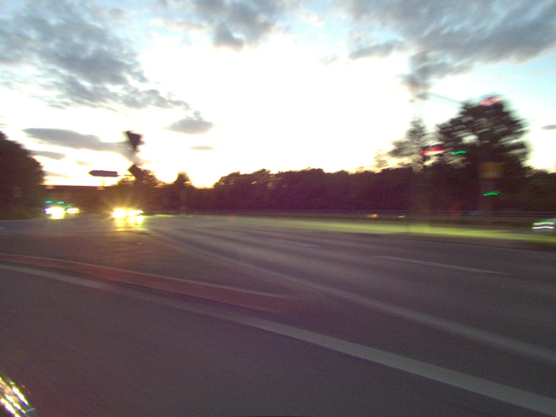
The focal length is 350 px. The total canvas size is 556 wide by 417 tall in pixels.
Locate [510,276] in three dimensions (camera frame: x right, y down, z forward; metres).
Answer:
(4.35, 1.23, 6.52)

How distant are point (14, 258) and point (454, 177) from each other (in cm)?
3436

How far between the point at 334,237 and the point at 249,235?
442 cm

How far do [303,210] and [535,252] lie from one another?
45.1m

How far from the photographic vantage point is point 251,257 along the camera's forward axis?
9.58 metres

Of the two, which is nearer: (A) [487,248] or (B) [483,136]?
(A) [487,248]

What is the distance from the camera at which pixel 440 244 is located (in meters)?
11.3

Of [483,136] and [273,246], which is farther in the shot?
[483,136]

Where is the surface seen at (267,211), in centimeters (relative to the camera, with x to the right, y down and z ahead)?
(-194, 45, 6198)

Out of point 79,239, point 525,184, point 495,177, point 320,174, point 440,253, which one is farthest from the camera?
point 320,174

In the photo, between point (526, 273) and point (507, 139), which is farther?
point (507, 139)

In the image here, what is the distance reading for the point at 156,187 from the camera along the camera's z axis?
73.5 meters

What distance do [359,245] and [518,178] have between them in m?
30.0

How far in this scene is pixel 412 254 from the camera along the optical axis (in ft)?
31.2

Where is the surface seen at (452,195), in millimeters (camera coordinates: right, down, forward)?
(16896, -1177, 33649)

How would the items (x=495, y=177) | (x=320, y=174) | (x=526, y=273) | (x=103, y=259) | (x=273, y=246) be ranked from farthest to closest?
(x=320, y=174), (x=495, y=177), (x=273, y=246), (x=103, y=259), (x=526, y=273)

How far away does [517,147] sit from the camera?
29.4 meters

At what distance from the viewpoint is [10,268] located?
825 centimetres

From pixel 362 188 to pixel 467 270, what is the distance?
119 ft

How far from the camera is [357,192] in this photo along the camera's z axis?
43.4 metres

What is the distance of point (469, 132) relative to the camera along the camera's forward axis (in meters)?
31.4

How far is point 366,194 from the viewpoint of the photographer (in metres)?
42.9

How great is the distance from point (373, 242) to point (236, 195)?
205 feet
